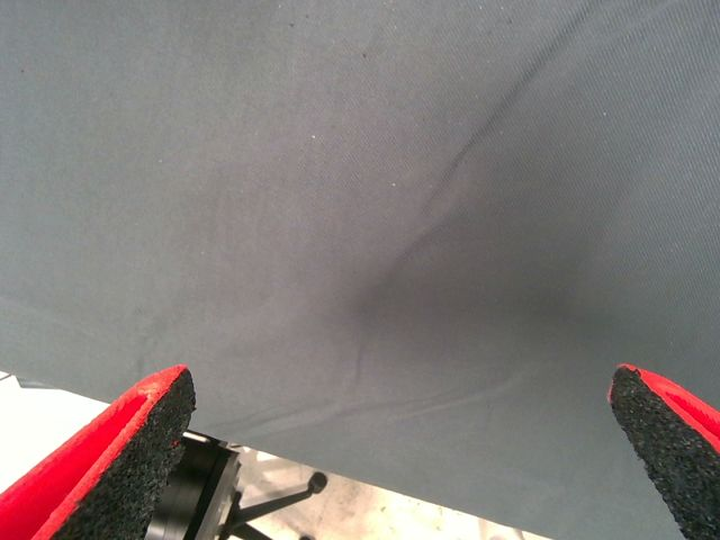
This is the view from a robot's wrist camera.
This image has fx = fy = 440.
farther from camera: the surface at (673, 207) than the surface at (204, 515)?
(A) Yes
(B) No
B
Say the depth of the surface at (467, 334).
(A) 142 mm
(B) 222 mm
B
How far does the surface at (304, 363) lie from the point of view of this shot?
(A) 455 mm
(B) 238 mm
B
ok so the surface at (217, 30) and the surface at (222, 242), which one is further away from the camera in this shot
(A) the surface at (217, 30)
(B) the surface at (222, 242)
B
